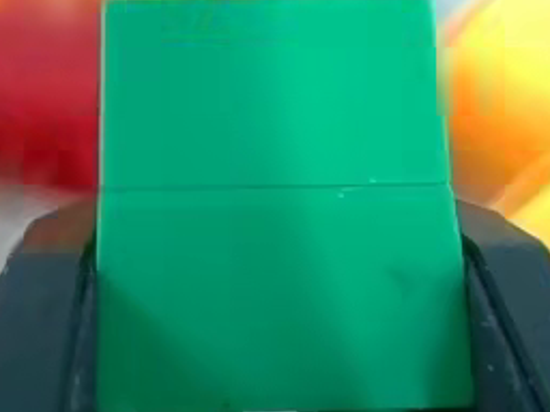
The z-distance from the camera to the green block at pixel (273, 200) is 8 cm.
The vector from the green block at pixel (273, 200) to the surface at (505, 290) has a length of 2 cm.
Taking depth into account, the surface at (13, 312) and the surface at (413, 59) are 4 cm apart.
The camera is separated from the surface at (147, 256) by 8 cm.
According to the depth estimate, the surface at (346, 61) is 8 cm from the camera.
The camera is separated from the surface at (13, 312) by 7 cm.
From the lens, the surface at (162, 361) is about 7 cm away.
